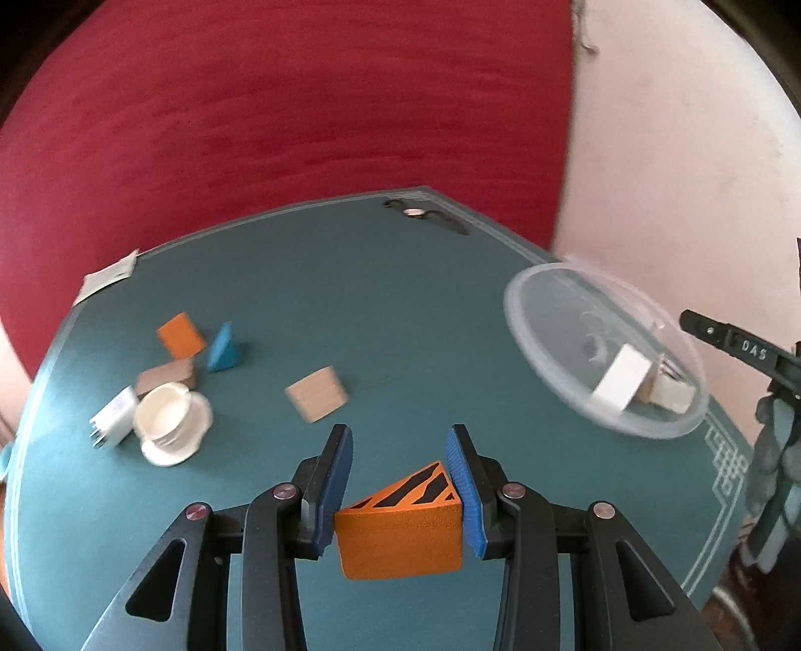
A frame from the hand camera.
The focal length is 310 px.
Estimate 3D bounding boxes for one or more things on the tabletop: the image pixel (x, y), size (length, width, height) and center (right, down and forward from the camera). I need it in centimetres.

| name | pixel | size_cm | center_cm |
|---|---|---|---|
| brown wooden block | [316, 395] | [3.5, 2.2, 1.8] | [-5.6, 4.7, 20.0] |

